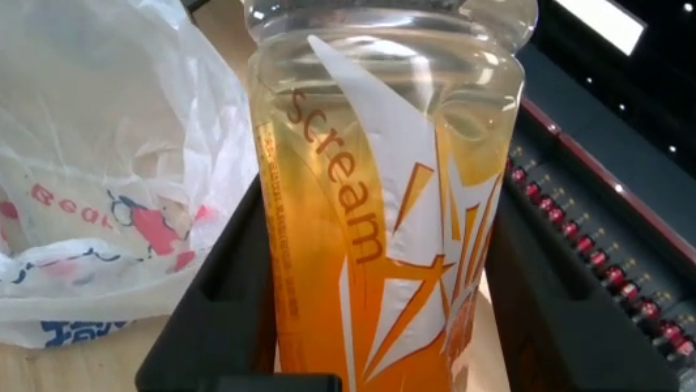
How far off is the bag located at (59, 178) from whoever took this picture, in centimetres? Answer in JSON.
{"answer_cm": 28.8}

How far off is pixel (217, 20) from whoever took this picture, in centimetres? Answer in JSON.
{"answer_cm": 67.5}

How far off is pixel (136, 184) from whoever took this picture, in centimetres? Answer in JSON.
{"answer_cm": 35.1}

